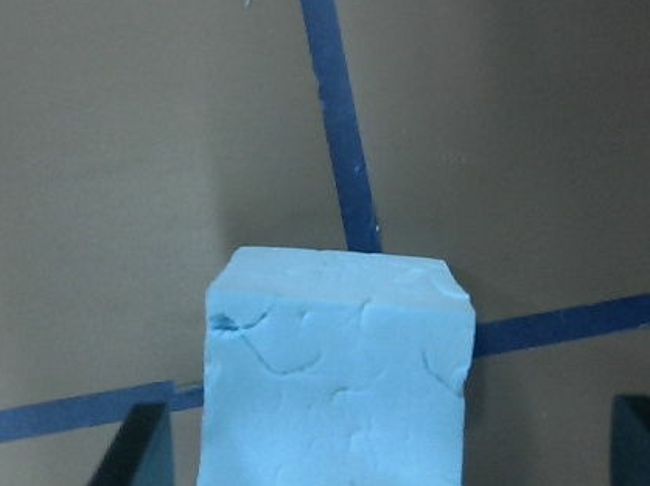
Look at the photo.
Operator: Locate the pale sky-blue foam cube with one point.
Robot: (x=336, y=396)
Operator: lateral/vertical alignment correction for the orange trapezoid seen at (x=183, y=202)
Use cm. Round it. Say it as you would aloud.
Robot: no orange trapezoid in this image
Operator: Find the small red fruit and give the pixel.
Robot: no small red fruit in view
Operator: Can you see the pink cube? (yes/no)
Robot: no
